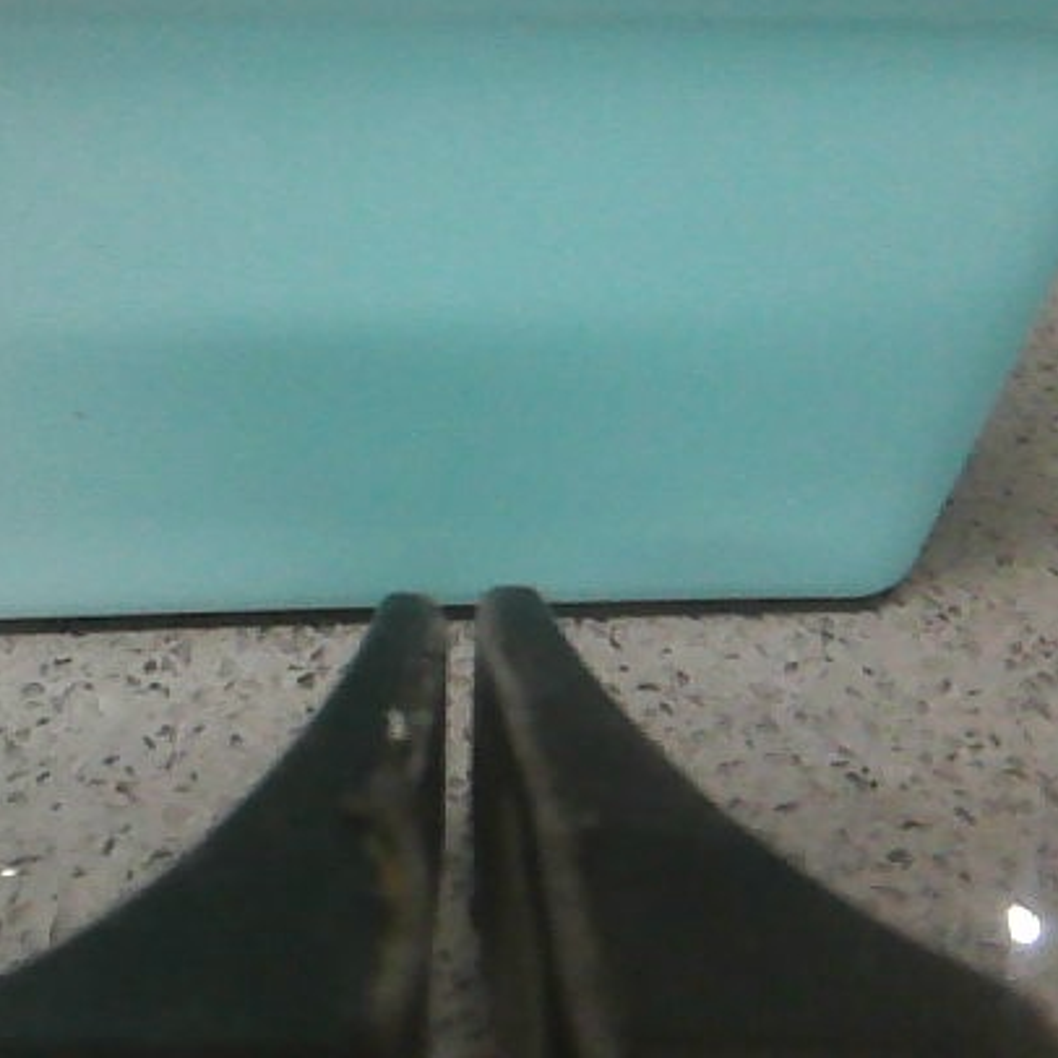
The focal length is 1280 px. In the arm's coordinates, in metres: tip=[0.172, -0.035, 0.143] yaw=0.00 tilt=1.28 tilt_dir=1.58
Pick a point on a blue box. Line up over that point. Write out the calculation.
Blue box: at (379, 199)
Where the gripper would land: (441, 980)
Error right in the image ≈ -0.008 m
Error up in the image ≈ 0.045 m
Image right, in the arm's axes = (cos(yaw), sin(yaw)) = (cos(0.00), sin(0.00)) = (1.000, 0.000)
Image up, in the arm's axes = (-sin(yaw), cos(yaw)) = (0.000, 1.000)
Move = error right * image right + error up * image up = -0.008 * (1.000, 0.000) + 0.045 * (0.000, 1.000) = (-0.008, 0.045) m
Goal = tip + move = (0.172, -0.035) + (-0.008, 0.045) = (0.164, 0.010) m
Length of the move = sqrt((-0.008)^2 + 0.045^2) = 0.046 m
Lined up to begin with (within 0.02 m)? 0.046 >= 0.02, so no
